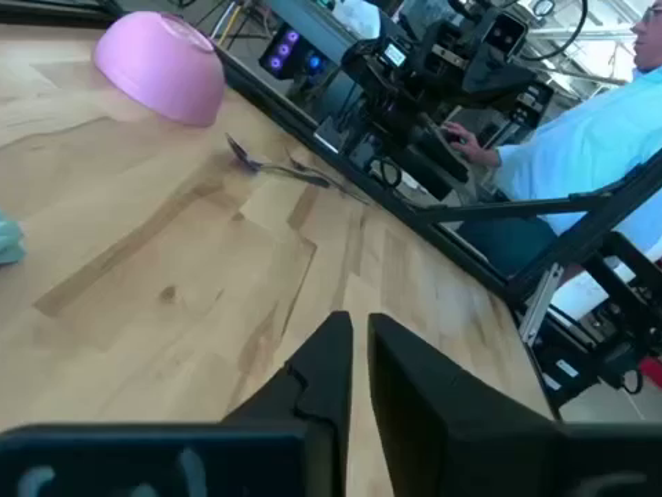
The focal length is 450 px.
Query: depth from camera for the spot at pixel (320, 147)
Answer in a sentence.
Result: The estimated depth of the spot at pixel (320, 147) from the camera is 0.751 m.
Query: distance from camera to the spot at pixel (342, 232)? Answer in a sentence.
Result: From the lens, the spot at pixel (342, 232) is about 0.586 m away.
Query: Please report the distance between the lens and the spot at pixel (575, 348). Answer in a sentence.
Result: The depth of the spot at pixel (575, 348) is 0.849 m.
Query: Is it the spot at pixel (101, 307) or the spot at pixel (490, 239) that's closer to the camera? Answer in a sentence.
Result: In this photo, of the spot at pixel (101, 307) and the spot at pixel (490, 239), the one closer to the camera is the spot at pixel (101, 307).
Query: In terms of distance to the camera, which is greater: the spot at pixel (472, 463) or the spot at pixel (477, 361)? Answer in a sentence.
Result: Depth comparison of the spot at pixel (472, 463) and the spot at pixel (477, 361): the farther is the spot at pixel (477, 361).
